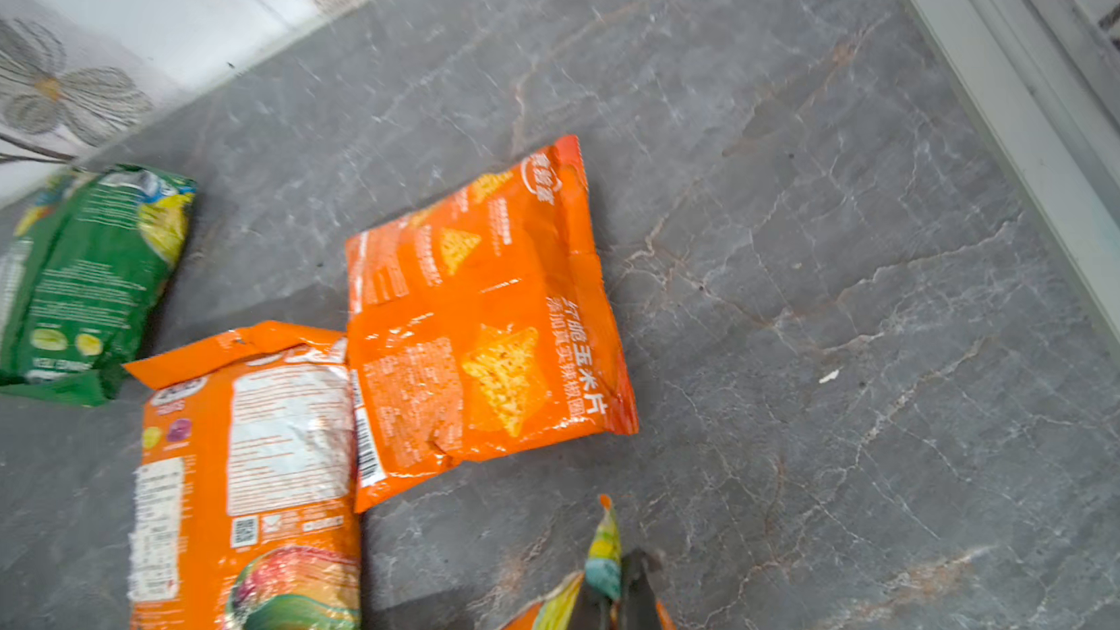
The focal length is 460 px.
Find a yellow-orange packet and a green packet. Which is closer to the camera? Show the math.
Yellow-orange packet: at (485, 346), depth ≈ 19.3 cm
Green packet: at (90, 259), depth ≈ 26.7 cm
Depths: 19.3 < 26.7
Answer: yellow-orange packet
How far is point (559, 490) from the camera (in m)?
0.20
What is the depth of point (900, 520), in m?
0.17
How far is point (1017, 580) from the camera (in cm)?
16.0
